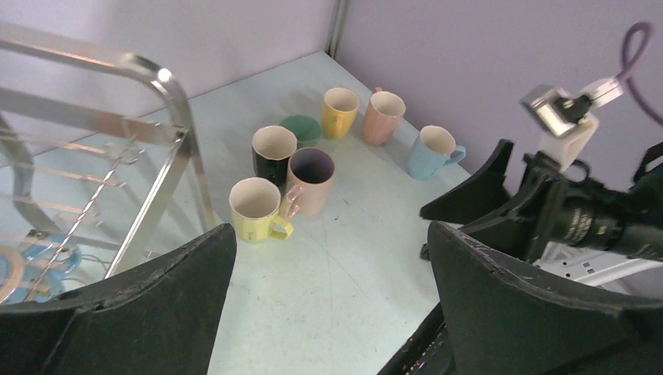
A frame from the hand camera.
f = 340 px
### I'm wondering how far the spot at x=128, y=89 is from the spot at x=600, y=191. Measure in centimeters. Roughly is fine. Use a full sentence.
The actual distance between the spot at x=600, y=191 and the spot at x=128, y=89 is close to 78 cm.

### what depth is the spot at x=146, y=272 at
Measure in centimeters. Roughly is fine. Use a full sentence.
The range from the camera to the spot at x=146, y=272 is 9 cm.

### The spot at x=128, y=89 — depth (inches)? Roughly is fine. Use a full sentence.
The spot at x=128, y=89 has a depth from the camera of 27 in.

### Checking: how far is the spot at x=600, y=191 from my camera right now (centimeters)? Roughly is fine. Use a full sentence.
Measured from the camera, the spot at x=600, y=191 is 28 cm away.

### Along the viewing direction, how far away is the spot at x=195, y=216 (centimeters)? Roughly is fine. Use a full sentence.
The distance from the camera to the spot at x=195, y=216 is 63 cm.

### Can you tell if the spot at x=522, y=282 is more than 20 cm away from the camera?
no

